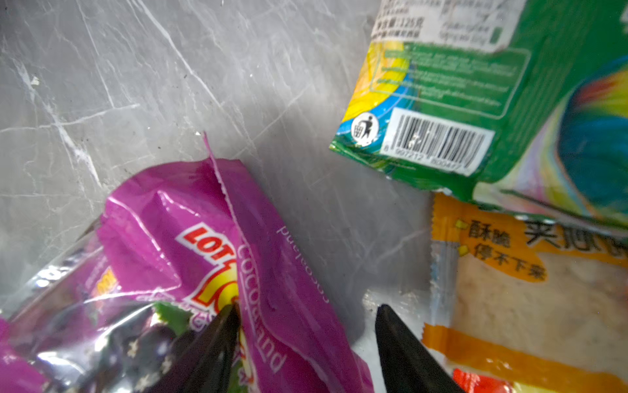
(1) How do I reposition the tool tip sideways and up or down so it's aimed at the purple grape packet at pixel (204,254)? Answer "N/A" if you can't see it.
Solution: 38 millimetres to the left, 29 millimetres up
